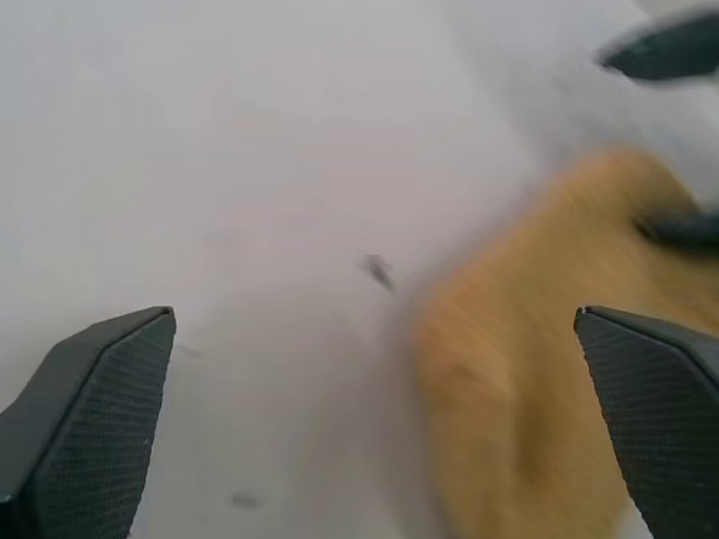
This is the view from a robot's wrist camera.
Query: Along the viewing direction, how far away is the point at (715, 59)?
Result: From the viewpoint of this photo, the point at (715, 59) is 22.1 cm away.
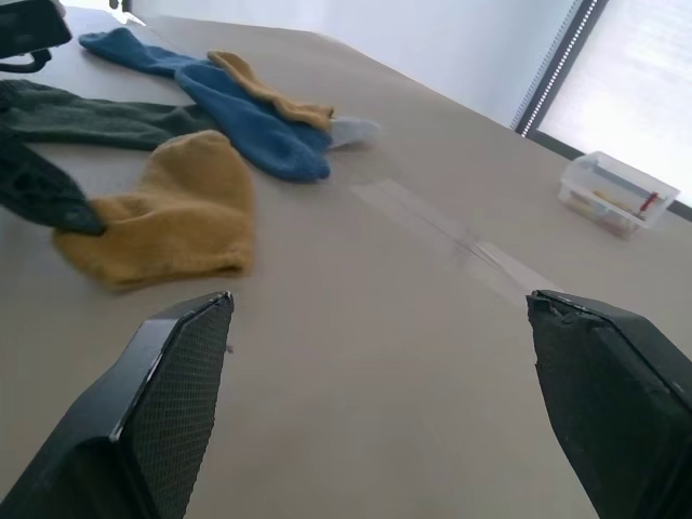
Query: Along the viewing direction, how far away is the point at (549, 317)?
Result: From the viewpoint of this photo, the point at (549, 317) is 9.0 cm away.
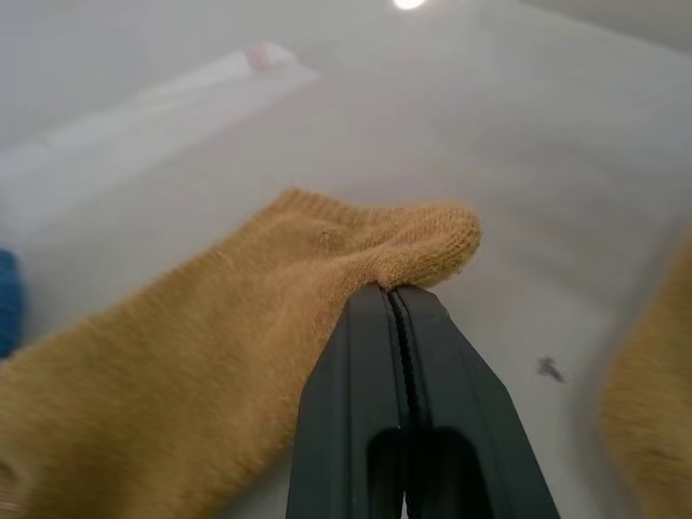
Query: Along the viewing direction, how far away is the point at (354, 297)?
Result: From the viewpoint of this photo, the point at (354, 297) is 8.2 cm away.
